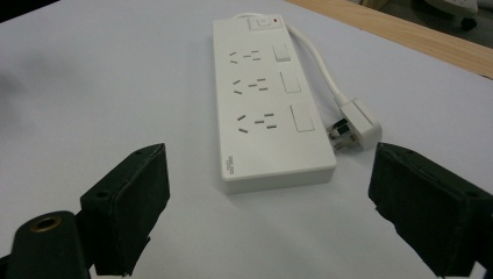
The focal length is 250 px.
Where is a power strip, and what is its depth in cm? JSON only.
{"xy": [278, 155], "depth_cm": 19.1}
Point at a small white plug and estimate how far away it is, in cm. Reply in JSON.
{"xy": [358, 129], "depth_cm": 19.6}
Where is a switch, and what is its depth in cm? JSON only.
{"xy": [300, 108], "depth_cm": 21.5}
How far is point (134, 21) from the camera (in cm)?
35.8
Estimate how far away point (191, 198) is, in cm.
20.0
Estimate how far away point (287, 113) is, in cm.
21.4
